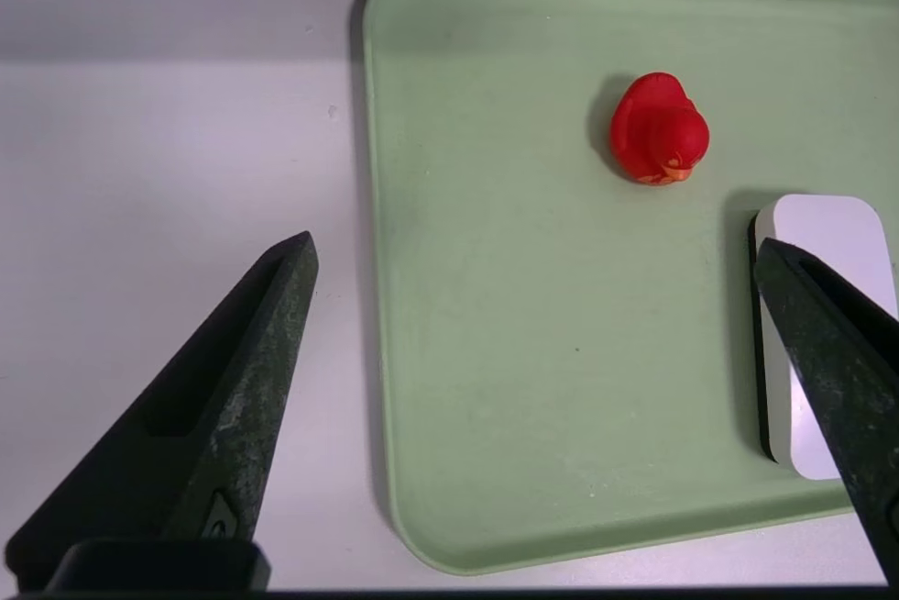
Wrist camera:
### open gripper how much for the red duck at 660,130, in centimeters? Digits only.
4.1

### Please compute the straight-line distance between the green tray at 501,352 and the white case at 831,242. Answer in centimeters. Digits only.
16.1

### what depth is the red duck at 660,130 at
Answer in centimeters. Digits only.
25.4

